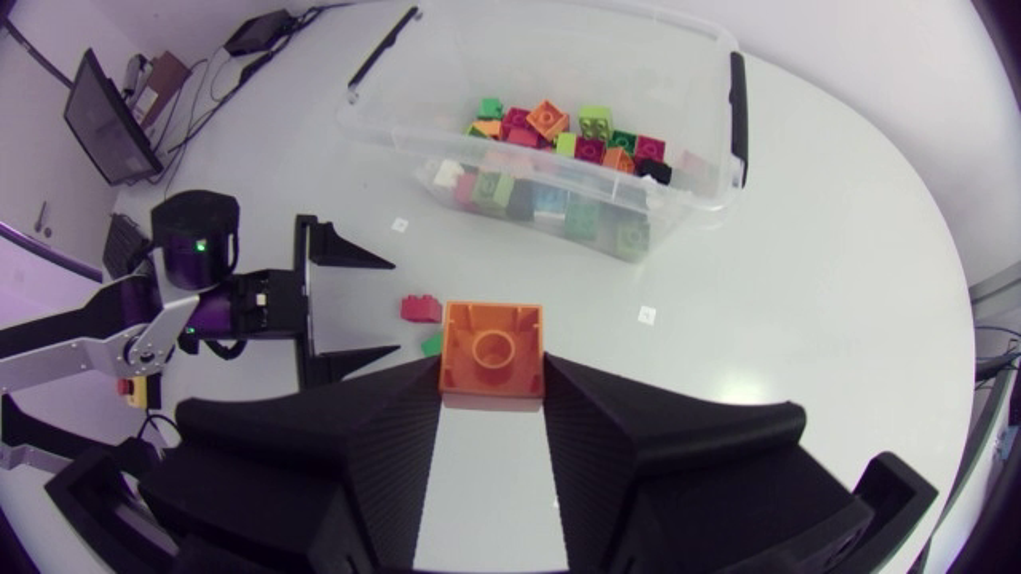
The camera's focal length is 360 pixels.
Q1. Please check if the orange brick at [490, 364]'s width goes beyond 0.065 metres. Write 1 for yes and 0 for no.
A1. 0

